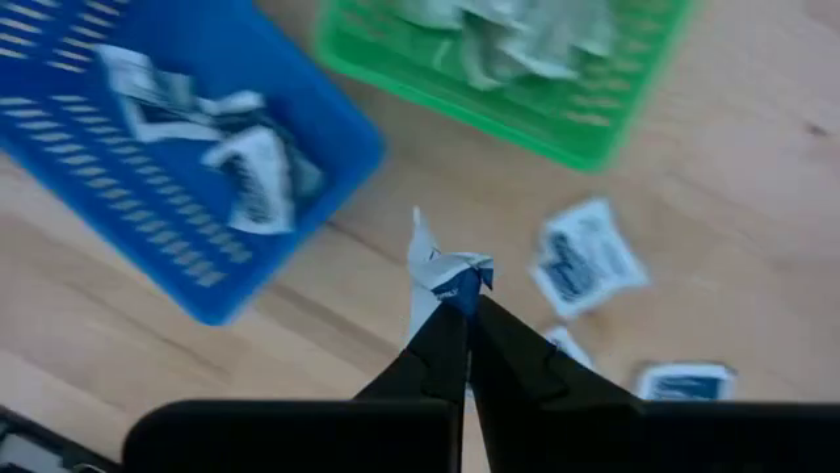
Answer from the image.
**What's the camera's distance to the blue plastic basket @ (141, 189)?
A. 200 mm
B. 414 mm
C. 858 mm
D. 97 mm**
A

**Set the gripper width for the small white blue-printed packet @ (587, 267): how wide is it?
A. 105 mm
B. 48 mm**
B

